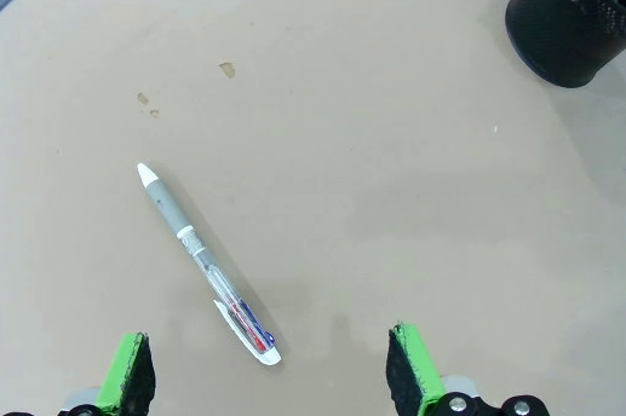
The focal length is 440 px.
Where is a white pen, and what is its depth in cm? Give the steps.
Location: (207, 269)
Endpoints: (136, 169), (275, 365)
Apparent size = √((275 - 136)² + (365 - 169)²) = 240 px
Actual size ≈ 14.2 cm
Depth = focal length × actual size / apparent size = 440 × 14.2 / 240 = 26.0 cm
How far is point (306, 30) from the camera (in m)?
0.26
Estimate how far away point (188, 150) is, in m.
0.26
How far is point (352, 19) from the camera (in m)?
0.26
